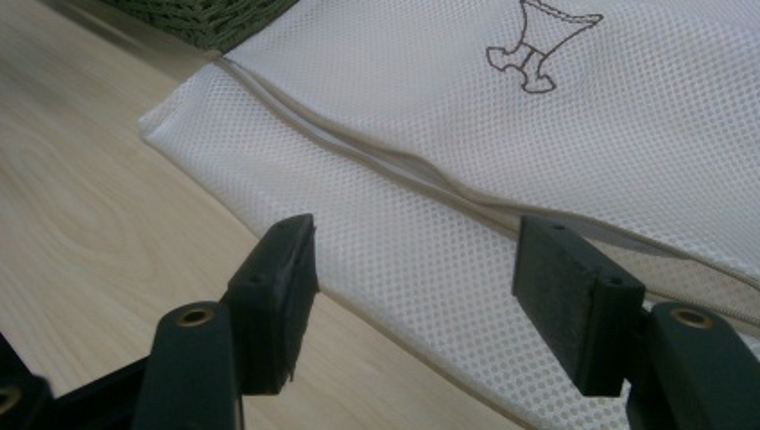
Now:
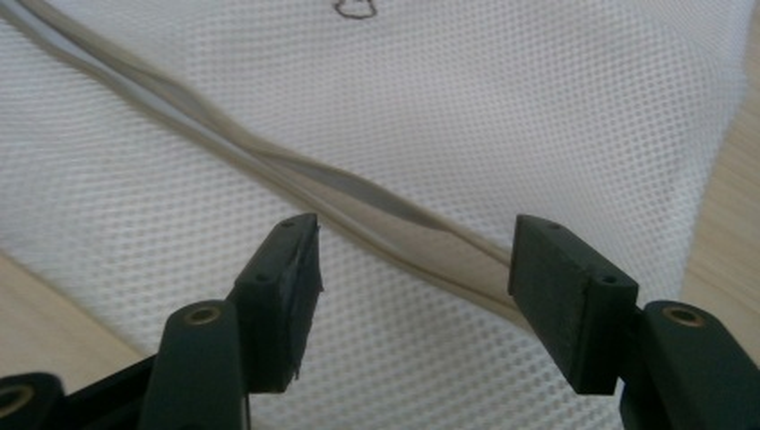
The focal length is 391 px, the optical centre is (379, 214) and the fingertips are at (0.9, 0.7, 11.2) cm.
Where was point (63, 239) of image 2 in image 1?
[338, 274]
